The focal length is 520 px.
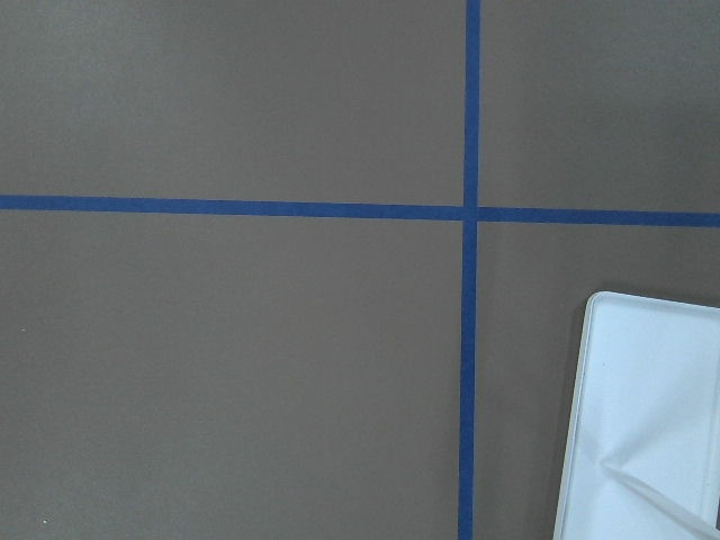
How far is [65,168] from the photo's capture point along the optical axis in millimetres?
361

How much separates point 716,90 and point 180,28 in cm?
38.1

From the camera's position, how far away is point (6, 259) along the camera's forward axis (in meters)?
0.359

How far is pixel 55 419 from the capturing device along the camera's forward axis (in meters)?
0.357

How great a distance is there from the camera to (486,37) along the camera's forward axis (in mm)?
368

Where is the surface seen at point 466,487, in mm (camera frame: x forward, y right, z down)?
(360, 73, 148)

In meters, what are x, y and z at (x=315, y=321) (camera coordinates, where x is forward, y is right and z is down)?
(0.361, -0.031, 0.033)

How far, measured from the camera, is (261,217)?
0.363 metres

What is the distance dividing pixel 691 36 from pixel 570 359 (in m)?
0.246

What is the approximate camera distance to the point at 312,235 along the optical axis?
36.3 cm

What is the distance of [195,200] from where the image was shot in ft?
1.188

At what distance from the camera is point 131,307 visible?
0.360 metres

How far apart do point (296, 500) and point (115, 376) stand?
0.150 m

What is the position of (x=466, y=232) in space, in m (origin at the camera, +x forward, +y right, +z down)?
(0.364, 0.074, -0.028)

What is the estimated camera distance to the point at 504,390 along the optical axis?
36.2 cm

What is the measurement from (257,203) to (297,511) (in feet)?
0.700

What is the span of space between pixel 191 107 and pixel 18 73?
4.86 inches

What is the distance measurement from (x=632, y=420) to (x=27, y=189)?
0.445m
